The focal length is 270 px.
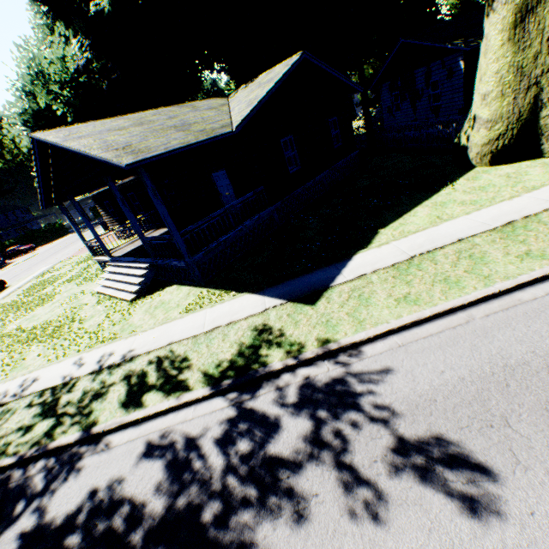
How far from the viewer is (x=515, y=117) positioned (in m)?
9.91

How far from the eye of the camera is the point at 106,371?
23.3 ft

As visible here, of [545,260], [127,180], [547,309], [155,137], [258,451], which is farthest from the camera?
[127,180]

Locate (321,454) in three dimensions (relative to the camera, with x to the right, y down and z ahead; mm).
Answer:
(642, 2469, 3771)

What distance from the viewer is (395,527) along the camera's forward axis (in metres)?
2.89

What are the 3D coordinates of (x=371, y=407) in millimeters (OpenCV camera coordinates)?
(1443, 1995, 4105)

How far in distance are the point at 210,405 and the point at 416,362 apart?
374cm

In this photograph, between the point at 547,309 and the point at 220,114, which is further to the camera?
the point at 220,114

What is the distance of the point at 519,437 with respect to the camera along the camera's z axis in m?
3.21

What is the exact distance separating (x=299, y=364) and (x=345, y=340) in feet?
3.25

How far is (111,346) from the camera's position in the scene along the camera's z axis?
8.16 meters

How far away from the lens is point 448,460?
325 cm

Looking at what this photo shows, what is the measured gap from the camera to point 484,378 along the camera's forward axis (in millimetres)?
3936

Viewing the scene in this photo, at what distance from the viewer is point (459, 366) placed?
13.8ft

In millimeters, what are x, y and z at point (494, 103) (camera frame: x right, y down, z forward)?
(8166, -6351, 10188)

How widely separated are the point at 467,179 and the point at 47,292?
76.1 feet

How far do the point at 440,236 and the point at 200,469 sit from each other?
25.2 ft

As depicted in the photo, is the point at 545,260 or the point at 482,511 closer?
the point at 482,511

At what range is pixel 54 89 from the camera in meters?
19.9

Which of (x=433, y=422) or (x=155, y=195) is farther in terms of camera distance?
(x=155, y=195)

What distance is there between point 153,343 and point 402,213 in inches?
364

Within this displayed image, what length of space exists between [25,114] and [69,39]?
724 cm

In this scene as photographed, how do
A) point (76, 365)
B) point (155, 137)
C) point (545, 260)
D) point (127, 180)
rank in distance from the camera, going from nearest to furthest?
1. point (545, 260)
2. point (76, 365)
3. point (155, 137)
4. point (127, 180)
